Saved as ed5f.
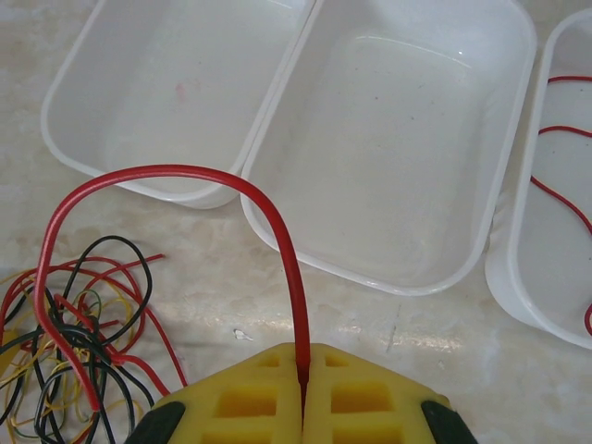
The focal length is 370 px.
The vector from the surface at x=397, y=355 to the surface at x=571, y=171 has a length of 209 millimeters.
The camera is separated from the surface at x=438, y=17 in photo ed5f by 303 millimeters.
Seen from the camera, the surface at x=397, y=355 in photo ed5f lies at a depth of 274 millimeters.
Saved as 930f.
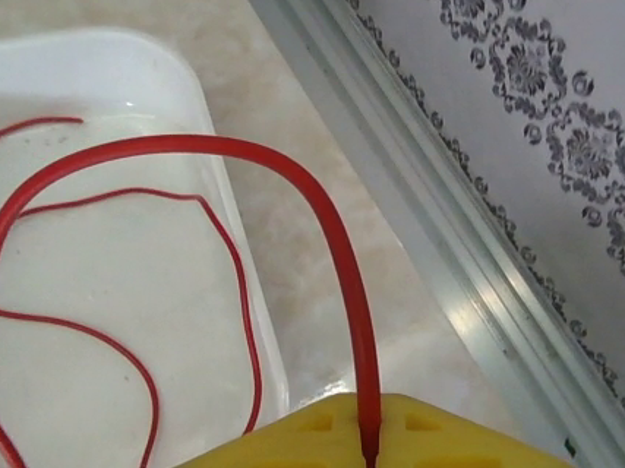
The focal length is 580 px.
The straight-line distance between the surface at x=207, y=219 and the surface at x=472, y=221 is 181 millimeters.
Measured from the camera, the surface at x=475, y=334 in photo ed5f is 275 millimeters away.
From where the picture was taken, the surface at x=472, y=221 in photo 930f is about 395 millimeters away.
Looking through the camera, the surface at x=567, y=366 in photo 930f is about 368 millimeters away.
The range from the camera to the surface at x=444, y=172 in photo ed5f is 303 millimeters.
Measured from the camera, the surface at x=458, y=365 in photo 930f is 332 millimeters away.
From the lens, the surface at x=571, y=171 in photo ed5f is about 298 millimeters away.
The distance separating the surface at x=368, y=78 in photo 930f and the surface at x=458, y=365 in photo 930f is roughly 214 millimeters.
